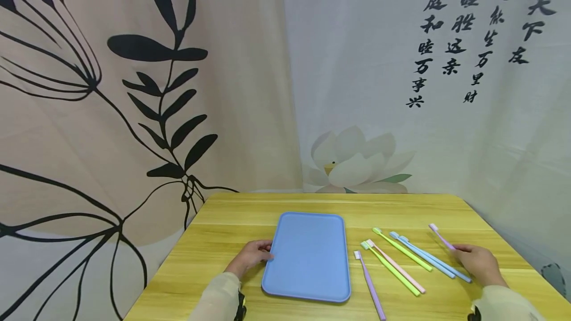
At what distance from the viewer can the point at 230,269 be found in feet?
1.61

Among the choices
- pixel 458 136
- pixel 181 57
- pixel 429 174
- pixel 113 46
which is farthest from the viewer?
pixel 429 174

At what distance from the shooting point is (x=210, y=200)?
0.86m

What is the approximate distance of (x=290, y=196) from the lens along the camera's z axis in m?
0.86

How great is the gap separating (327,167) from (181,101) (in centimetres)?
55.4

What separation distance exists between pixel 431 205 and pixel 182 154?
0.91m

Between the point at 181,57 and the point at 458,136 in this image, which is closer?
the point at 181,57

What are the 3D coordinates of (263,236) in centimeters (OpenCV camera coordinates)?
(-8.3, 26.7, 67.9)

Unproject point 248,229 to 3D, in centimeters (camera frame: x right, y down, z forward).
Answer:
(-13.8, 25.5, 71.4)

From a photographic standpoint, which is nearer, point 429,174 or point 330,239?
point 330,239

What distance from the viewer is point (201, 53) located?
2.010 ft

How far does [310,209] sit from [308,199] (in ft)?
0.21

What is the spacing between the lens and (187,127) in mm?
711

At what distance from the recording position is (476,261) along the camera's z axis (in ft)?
1.58

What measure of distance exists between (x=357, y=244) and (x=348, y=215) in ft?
0.43

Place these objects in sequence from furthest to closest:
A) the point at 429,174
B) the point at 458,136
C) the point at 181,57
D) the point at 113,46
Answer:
the point at 429,174
the point at 458,136
the point at 181,57
the point at 113,46

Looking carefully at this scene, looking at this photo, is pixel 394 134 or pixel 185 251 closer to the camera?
pixel 185 251

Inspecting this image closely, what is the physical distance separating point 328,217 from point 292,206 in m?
0.14

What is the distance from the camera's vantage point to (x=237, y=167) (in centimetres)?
83.1

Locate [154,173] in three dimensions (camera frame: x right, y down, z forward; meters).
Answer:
(-0.370, 0.040, 0.586)

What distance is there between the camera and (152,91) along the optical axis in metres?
0.60

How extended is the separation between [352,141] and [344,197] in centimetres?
26.1

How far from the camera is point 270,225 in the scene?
0.72 meters
